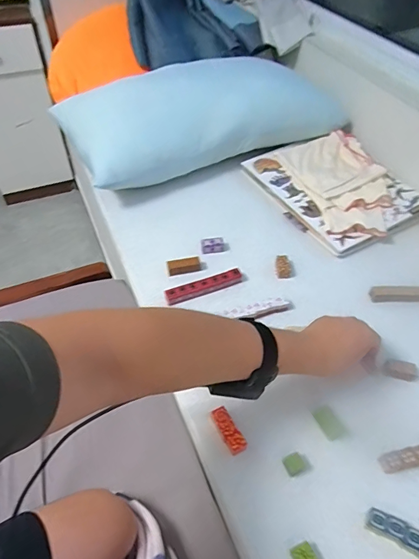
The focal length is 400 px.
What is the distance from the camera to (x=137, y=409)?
76.8cm

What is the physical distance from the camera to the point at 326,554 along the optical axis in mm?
469

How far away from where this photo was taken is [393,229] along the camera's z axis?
33.83 inches

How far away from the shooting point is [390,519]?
473 mm

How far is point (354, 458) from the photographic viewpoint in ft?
1.745

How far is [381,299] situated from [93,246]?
1.570 m

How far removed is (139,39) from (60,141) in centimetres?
110.9

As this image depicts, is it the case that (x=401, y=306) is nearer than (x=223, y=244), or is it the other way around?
(x=401, y=306)

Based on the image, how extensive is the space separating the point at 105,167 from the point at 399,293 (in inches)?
25.28

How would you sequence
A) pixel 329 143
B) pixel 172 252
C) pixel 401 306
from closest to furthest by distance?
1. pixel 401 306
2. pixel 172 252
3. pixel 329 143

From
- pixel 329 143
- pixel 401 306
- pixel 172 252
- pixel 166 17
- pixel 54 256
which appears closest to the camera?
pixel 401 306

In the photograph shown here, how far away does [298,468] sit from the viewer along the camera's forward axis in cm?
51.2

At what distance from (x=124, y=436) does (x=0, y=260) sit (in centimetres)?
155.1

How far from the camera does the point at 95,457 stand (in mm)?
746

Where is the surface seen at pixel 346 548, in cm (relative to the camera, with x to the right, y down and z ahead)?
(16.1, 31.7, 47.2)

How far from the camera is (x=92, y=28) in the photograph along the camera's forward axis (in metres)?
1.209

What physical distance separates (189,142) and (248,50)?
15.22 inches

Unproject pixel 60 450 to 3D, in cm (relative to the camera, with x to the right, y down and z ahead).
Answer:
(-27.6, 31.7, 74.2)

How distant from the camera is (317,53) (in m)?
1.112

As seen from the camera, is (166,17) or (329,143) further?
(166,17)

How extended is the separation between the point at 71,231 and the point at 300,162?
1.461 meters

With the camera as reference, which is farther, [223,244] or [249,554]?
[223,244]

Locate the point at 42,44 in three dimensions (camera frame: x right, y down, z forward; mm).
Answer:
(-709, -996, 1703)
